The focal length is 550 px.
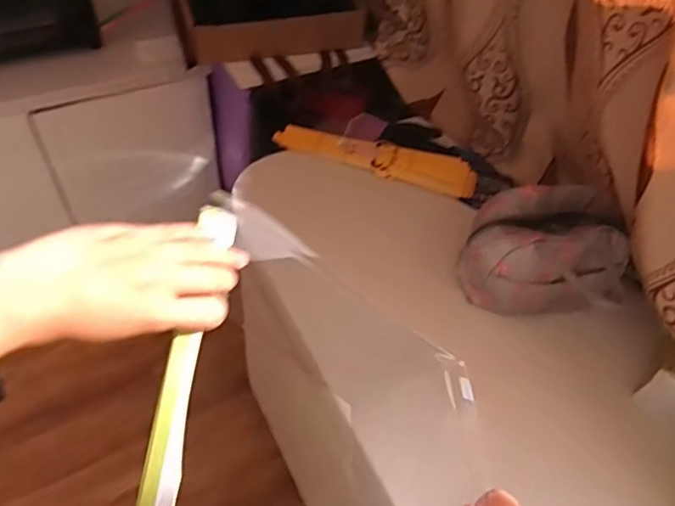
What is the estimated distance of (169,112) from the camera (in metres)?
1.272

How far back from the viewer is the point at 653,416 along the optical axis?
739mm

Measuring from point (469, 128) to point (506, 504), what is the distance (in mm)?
870

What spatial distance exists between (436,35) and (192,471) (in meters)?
1.114

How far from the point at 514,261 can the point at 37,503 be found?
1177mm

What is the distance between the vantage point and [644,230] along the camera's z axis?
2.273 ft

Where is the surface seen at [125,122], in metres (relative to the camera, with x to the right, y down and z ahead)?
(-0.484, -0.297, 1.242)

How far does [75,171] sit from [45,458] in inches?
26.53

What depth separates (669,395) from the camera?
72.1 centimetres

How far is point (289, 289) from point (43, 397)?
826mm

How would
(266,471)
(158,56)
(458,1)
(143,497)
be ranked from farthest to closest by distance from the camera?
(266,471) > (158,56) > (458,1) > (143,497)

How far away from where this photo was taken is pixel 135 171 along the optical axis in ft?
4.371

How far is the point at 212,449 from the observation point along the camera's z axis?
1.294 metres

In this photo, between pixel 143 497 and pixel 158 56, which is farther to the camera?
pixel 158 56

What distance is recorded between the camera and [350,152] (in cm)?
103.6

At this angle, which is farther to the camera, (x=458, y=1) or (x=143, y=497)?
(x=458, y=1)

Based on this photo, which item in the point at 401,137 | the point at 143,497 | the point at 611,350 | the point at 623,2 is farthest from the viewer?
the point at 401,137

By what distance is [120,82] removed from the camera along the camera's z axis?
1178mm

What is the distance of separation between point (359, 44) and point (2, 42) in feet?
2.417

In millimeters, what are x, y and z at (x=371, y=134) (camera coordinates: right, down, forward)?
(66, -232, 1067)

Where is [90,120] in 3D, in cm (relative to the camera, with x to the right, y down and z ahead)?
(-54.4, -29.1, 119.9)

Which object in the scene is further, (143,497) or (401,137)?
(401,137)

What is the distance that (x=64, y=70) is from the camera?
116.3 cm
